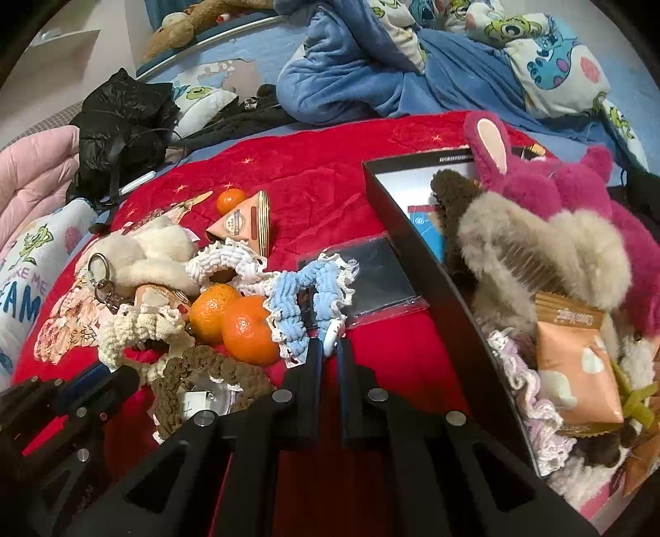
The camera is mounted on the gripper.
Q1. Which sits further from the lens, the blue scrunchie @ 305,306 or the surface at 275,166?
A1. surface at 275,166

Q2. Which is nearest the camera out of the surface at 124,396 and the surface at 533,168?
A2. surface at 124,396

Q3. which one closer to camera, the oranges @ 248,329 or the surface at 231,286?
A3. oranges @ 248,329

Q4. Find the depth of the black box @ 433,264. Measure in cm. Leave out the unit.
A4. 11.6

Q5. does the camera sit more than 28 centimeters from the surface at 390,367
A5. nope

